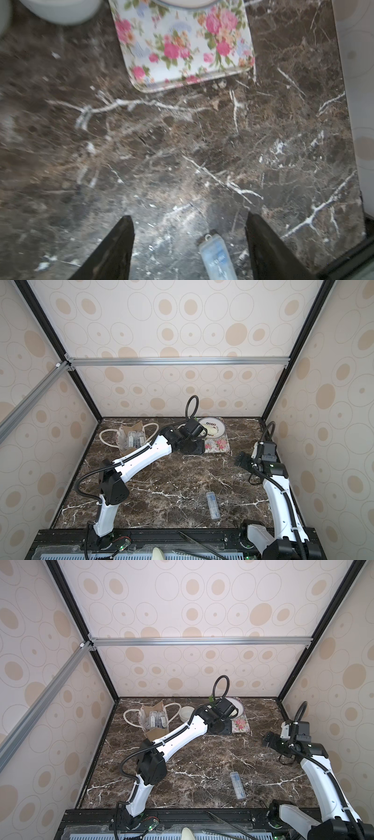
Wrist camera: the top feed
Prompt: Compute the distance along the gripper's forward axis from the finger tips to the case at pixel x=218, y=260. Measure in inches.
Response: 3.9 in.

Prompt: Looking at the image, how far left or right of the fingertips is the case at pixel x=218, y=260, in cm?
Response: 4.6 cm right.

